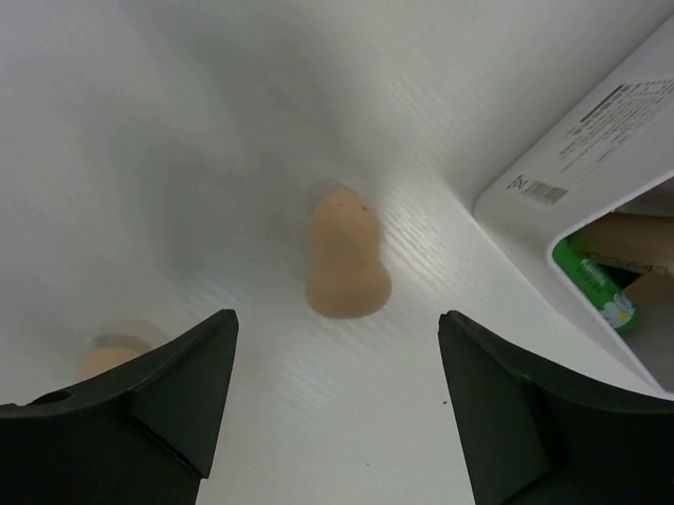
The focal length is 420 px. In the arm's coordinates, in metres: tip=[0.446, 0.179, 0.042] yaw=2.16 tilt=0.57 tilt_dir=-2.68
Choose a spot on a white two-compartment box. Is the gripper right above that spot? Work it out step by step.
White two-compartment box: at (607, 153)
Going straight down, the gripper lands at: (331, 287)
Error right in the image ~ 0.097 m
Error up in the image ~ 0.057 m
Image right, in the arm's axes = (cos(yaw), sin(yaw)) = (cos(2.16), sin(2.16)) = (-0.556, 0.831)
Image up, in the arm's axes = (-sin(yaw), cos(yaw)) = (-0.831, -0.556)
Move = error right * image right + error up * image up = 0.097 * (-0.556, 0.831) + 0.057 * (-0.831, -0.556) = (-0.101, 0.049) m
Goal = tip + move = (0.446, 0.179) + (-0.101, 0.049) = (0.345, 0.228) m
Distance to move = sqrt((-0.101)**2 + 0.049**2) = 0.112 m
Lined up (within 0.02 m)? 0.112 >= 0.02, so no
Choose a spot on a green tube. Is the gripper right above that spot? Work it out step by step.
Green tube: at (586, 274)
Going straight down, the gripper lands at: (331, 287)
Error right in the image ~ 0.108 m
Error up in the image ~ 0.006 m
Image right, in the arm's axes = (cos(yaw), sin(yaw)) = (cos(2.16), sin(2.16)) = (-0.556, 0.831)
Image up, in the arm's axes = (-sin(yaw), cos(yaw)) = (-0.831, -0.556)
Move = error right * image right + error up * image up = 0.108 * (-0.556, 0.831) + 0.006 * (-0.831, -0.556) = (-0.065, 0.086) m
Goal = tip + move = (0.446, 0.179) + (-0.065, 0.086) = (0.381, 0.265) m
Distance to move = sqrt((-0.065)**2 + 0.086**2) = 0.108 m
Lined up (within 0.02 m)? 0.108 >= 0.02, so no
